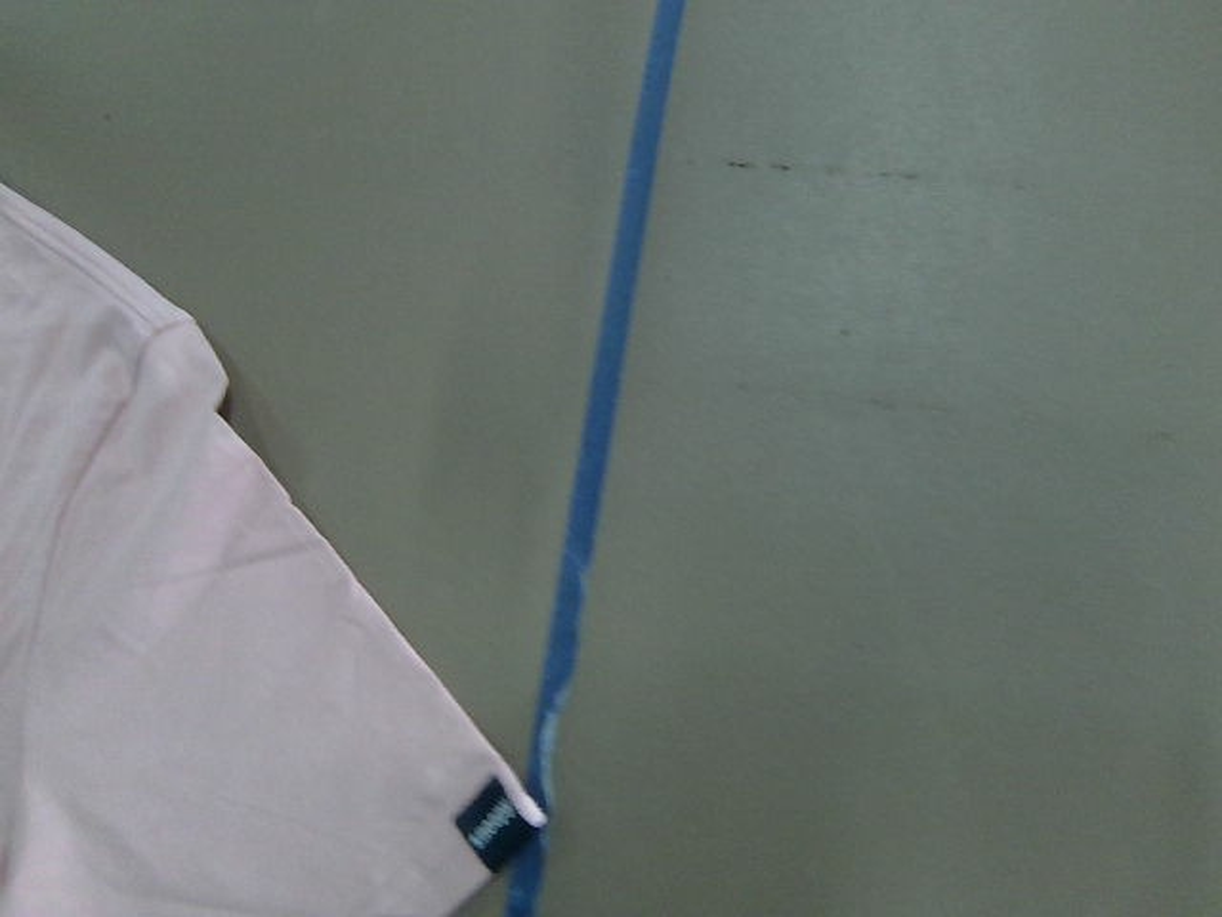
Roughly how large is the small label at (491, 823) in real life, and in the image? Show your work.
Real size ≈ 2.0 cm
Opposite edges: (472, 804), (518, 850)
Size in the image = √((518 - 472)² + (850 - 804)²) = 65 px
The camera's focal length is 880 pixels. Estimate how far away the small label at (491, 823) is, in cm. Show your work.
Depth = focal length · real size / size in the image = 880 · 2.0 / 65 = 27.1 cm
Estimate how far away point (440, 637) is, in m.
0.288
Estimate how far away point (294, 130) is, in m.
0.337
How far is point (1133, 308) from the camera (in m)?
0.283
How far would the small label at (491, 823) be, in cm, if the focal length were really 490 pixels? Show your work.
Depth = focal length · real size / size in the image = 490 · 2.0 / 65 = 15.1 cm
